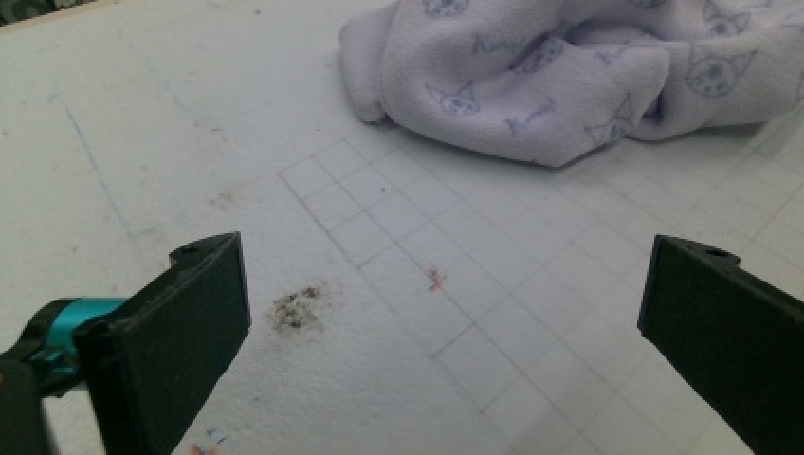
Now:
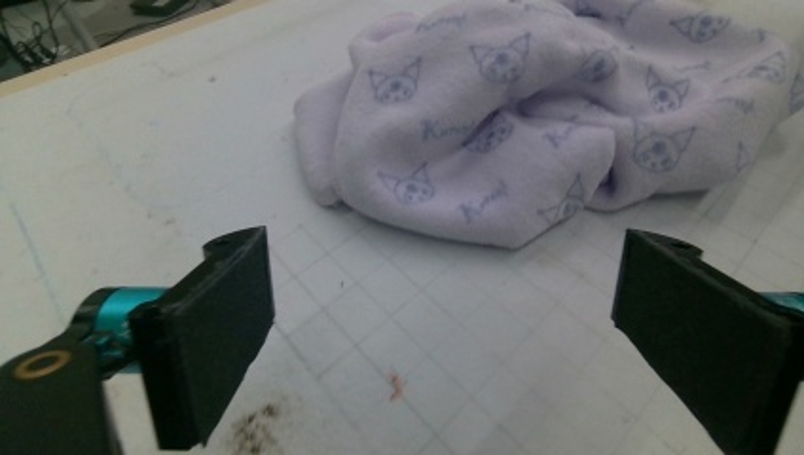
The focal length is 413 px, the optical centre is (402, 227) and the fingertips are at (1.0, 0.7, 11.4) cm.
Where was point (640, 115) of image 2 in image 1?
[697, 40]
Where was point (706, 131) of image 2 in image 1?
[767, 56]
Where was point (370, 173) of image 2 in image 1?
[418, 83]
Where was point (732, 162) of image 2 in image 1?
[792, 91]
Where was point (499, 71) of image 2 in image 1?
out of view
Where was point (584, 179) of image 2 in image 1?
[634, 98]
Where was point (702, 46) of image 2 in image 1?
out of view
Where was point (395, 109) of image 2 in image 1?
[445, 22]
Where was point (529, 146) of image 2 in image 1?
[580, 64]
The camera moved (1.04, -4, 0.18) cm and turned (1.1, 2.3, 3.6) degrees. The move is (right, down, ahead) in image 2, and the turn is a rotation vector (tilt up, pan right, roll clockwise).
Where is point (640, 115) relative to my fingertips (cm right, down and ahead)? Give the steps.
Same point in image 1: (697, 40)
Lens distortion: small
Without the rotation = (697, 40) rotated by (-1.1, -2.3, -3.6) degrees = (659, 37)
Shift in y = 37 - 115 = -78 px
Pixels from centre = 37 - 227 = -190 px
Depth = (focal length * move down - pixels from centre * move ahead) / shift = (413 * (-4) - (-190) * 0.18) / (-78) = (-1652 - (-34.2)) / (-78) = -1617.8 / (-78) = 20.7 cm
Right of the camera = (x - centre x) * depth / focal length = (640 - 402) * 20.7 / 413 = 11.9 cm
Down from the camera = (y - centre y) * depth / focal length = (115 - 227) * 20.7 / 413 = -5.6 cm
From the fingertips = (right, down, depth) - fingertips = (11.9, -5.6, 20.7) - (1.0, 0.7, 11.4) = (10.9, -6.3, 9.3) cm
Would closing now pinch that exact spot? no
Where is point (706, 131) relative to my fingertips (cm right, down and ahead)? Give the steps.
Same point in image 1: (767, 56)
Lens distortion: small
Without the rotation = (767, 56) rotated by (-1.1, -2.3, -3.6) degrees = (725, 50)
Shift in y = 50 - 131 = -81 px
Pixels from centre = 50 - 227 = -177 px
Depth = (focal length * move down - pixels from centre * move ahead) / shift = (413 * (-4) - (-177) * 0.18) / (-81) = (-1652 - (-31.86)) / (-81) = -1620.14 / (-81) = 20.0 cm
Right of the camera: about 14.9 cm
Down from the camera: about -4.7 cm
From the fingertips = (right, down, depth) - fingertips = (14.9, -4.7, 20.0) - (1.0, 0.7, 11.4) = (13.9, -5.4, 8.6) cm
Would closing now pinch that exact spot? no
